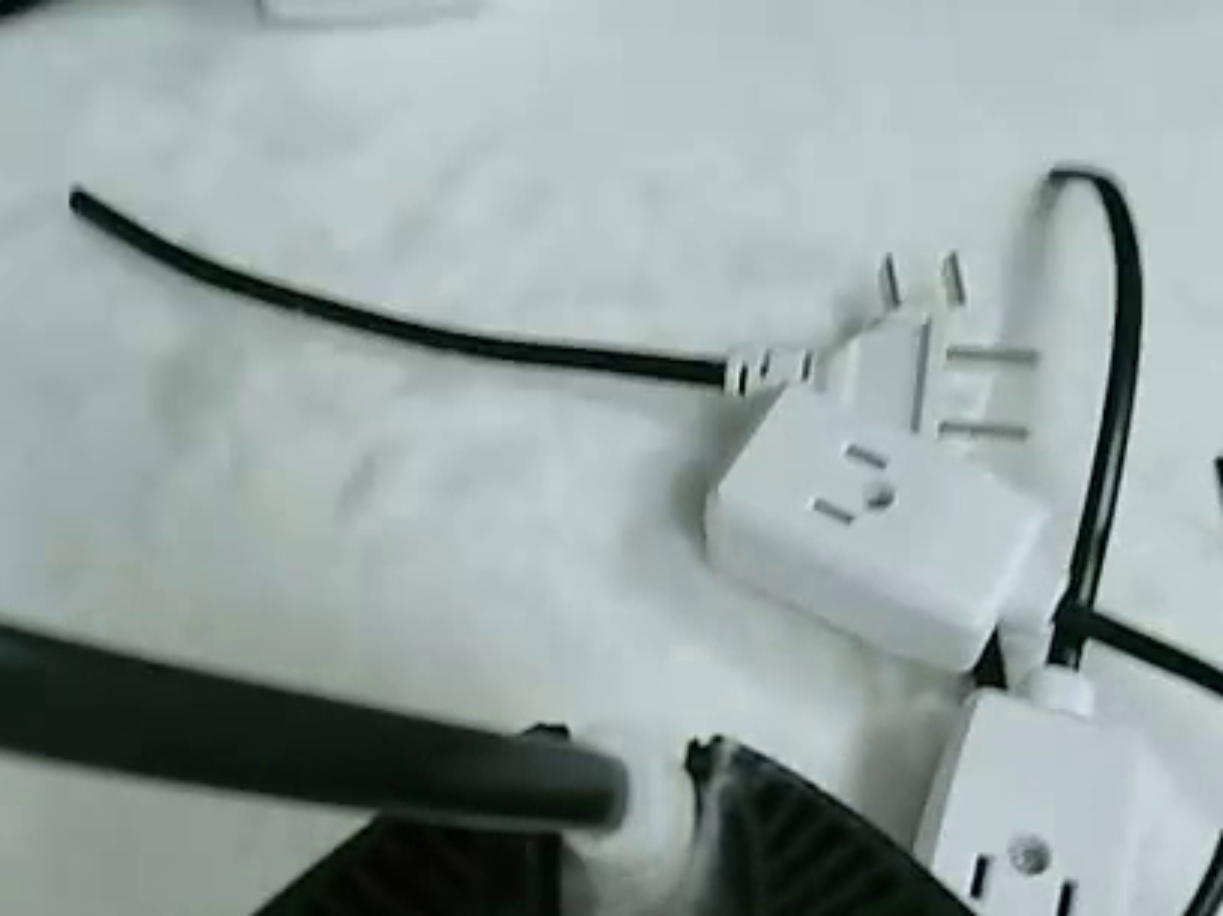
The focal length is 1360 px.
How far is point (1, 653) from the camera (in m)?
0.065
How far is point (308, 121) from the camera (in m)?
0.272
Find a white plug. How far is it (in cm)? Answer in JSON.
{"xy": [839, 512], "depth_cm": 21.7}
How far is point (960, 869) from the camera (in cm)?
19.1
